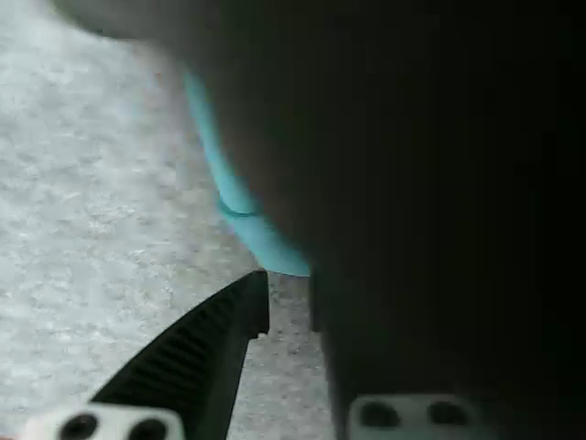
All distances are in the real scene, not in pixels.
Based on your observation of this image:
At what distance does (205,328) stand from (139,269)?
6.8 cm

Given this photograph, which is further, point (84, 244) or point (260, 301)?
point (84, 244)

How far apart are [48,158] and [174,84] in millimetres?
49

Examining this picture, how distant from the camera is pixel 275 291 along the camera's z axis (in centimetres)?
17.1

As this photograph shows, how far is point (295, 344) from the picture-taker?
0.191m

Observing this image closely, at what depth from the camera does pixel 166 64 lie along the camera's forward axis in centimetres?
12.1

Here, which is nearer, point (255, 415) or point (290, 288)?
point (290, 288)

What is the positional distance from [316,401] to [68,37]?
0.194 m

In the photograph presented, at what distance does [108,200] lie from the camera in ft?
0.473

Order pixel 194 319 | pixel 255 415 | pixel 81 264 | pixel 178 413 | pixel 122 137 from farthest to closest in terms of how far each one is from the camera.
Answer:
pixel 255 415 → pixel 81 264 → pixel 122 137 → pixel 194 319 → pixel 178 413

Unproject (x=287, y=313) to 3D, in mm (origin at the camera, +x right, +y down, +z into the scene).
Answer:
(2, 43, 180)

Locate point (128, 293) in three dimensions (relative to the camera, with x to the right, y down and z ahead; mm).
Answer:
(-61, 31, 168)

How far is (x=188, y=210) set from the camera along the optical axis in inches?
5.82

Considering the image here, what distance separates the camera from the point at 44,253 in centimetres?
15.5

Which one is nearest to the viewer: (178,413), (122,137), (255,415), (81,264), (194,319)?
(178,413)

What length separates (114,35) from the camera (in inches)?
4.59

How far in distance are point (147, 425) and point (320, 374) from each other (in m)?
0.142

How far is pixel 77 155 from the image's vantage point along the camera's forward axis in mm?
135

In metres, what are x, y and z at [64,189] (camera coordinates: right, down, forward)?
(-0.073, -0.009, 0.141)

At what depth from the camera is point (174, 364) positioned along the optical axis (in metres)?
0.091

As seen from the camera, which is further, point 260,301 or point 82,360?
point 82,360

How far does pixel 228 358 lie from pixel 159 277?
75 mm

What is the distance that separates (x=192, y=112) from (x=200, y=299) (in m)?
0.079
